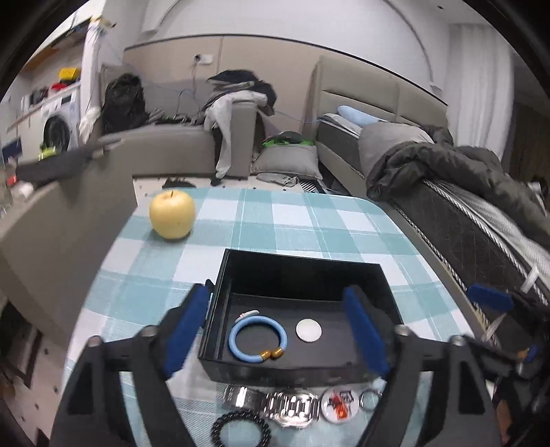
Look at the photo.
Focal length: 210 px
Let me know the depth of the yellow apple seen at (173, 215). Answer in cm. 27.5 cm
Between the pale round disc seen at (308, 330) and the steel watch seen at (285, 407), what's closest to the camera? The steel watch
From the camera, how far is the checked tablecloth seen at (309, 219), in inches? 16.2 in
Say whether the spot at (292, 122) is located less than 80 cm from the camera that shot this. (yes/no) No
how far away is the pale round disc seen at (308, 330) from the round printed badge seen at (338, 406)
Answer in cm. 9.4 cm
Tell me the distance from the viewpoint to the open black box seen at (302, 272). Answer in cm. 22.4 cm
